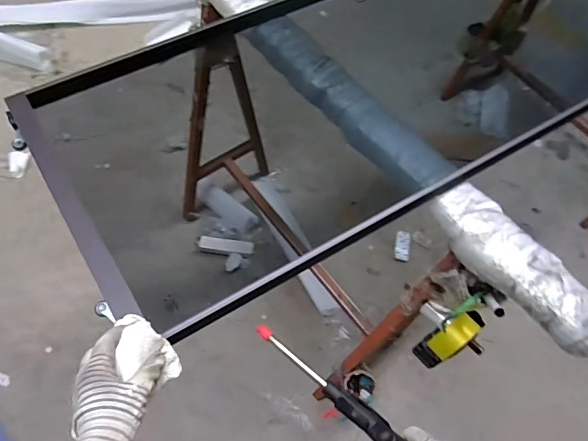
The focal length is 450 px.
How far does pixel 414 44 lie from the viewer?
2.41m

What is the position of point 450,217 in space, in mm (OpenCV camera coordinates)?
(254, -1, 747)

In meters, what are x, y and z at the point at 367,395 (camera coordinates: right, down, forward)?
(0.192, 0.467, 1.144)

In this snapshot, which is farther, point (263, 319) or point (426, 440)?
point (263, 319)

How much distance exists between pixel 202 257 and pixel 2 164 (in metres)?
0.91

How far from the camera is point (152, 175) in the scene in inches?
73.37

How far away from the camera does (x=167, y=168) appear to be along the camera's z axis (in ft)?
6.12

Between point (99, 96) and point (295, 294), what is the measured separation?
114.6 cm

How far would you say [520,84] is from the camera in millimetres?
2048

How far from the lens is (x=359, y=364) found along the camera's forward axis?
1.16 meters

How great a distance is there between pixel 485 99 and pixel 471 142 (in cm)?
19.3

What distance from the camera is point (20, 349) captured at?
1.39m

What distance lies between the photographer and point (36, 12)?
222.9cm

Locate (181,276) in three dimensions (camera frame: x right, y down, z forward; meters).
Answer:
(-0.406, 0.204, 1.557)

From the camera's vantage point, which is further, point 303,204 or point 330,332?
point 303,204

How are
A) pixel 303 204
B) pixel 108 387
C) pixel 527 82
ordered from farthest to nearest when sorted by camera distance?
pixel 527 82
pixel 303 204
pixel 108 387

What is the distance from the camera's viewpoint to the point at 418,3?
2.33 m

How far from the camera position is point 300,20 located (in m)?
2.40

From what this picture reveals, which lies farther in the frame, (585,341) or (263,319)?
(263,319)

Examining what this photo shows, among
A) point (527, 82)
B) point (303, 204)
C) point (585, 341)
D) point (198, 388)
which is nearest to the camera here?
point (585, 341)

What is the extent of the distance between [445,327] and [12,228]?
1535 millimetres

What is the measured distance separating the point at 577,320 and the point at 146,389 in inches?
23.96

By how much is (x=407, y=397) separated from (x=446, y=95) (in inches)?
52.33
